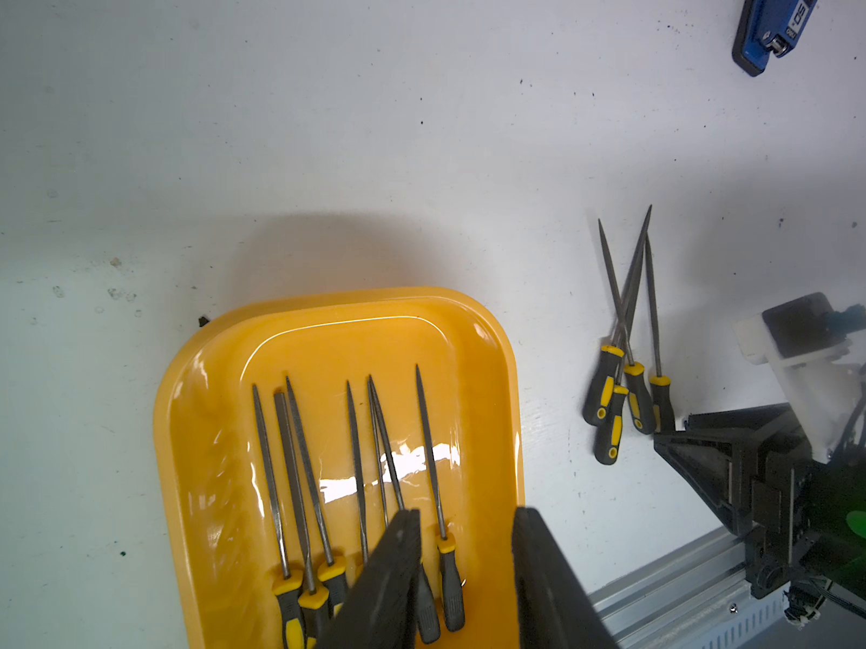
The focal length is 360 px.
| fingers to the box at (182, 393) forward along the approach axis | 63 mm |
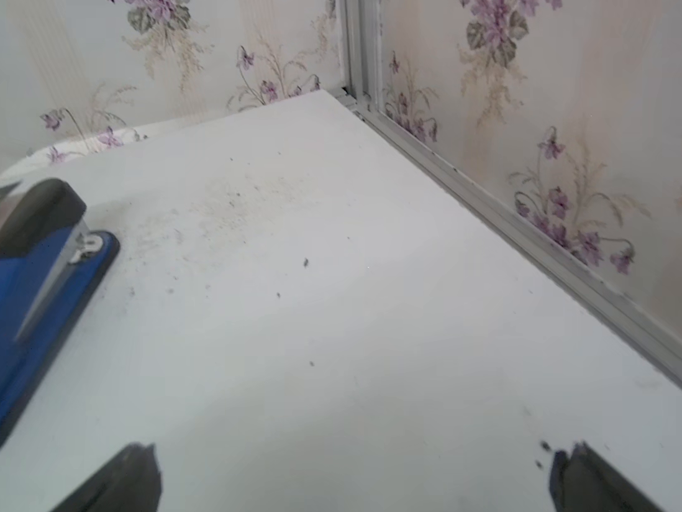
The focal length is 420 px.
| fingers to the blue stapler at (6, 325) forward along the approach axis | 122 mm |
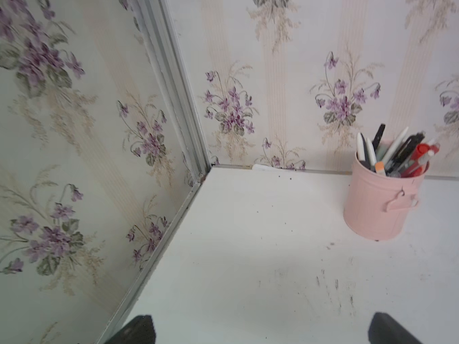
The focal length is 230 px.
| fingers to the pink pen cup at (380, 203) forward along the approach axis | 206 mm |
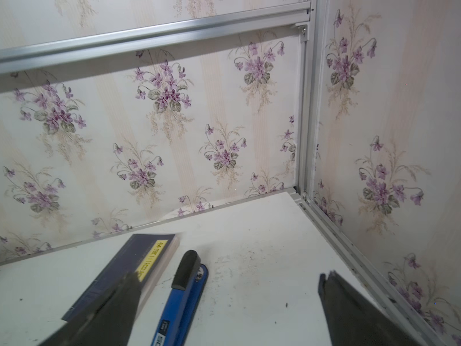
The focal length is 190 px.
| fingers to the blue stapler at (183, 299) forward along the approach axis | 126 mm |
